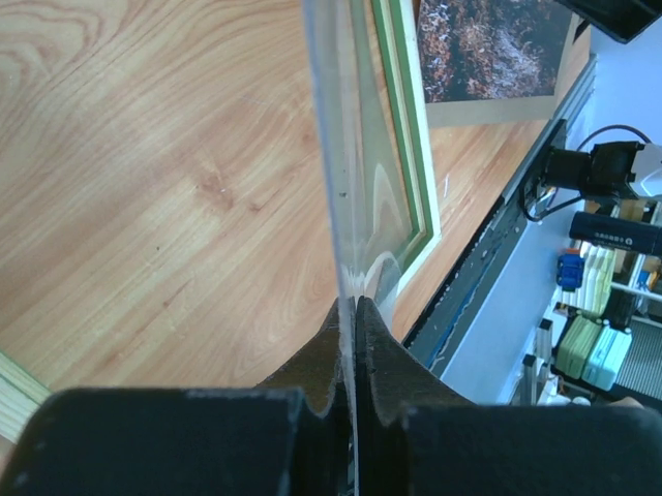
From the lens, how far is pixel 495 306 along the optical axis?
2.351ft

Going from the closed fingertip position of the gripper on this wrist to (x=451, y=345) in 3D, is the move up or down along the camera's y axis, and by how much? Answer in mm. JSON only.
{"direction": "down", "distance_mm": 114}

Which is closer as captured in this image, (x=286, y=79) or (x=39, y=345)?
(x=39, y=345)

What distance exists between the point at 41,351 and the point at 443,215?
38.8 centimetres

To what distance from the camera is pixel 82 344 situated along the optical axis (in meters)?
0.220

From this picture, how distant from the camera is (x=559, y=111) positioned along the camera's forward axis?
0.733 meters

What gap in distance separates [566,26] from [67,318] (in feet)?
1.940

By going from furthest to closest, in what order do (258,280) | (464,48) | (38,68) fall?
(464,48)
(258,280)
(38,68)

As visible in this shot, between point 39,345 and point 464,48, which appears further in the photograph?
point 464,48

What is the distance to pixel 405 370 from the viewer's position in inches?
3.33

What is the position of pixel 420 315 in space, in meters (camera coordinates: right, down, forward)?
(0.104, 0.079, 0.514)

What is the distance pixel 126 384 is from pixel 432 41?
13.42 inches

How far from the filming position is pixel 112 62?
0.199 metres

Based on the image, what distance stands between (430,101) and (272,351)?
256 mm

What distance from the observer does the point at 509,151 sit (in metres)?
0.597

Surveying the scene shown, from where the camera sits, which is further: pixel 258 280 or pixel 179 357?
pixel 258 280

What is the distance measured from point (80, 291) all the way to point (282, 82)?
16.0 cm

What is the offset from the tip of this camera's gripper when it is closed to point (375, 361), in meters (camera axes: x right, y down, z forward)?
(0.001, 0.004, -0.059)

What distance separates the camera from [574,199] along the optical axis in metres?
0.769

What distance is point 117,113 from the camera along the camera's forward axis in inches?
8.10

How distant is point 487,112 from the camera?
471mm

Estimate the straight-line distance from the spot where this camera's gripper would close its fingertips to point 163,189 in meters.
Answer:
0.133

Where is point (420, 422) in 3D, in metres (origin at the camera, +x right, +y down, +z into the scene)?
(0.007, 0.013, 0.033)

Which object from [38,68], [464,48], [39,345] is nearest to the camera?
[38,68]

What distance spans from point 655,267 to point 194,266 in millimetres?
4834

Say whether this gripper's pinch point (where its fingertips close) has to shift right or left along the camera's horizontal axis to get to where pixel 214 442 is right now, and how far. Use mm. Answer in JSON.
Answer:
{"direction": "left", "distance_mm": 16}

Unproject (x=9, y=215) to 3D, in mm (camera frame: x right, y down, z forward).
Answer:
(-127, -13, 185)
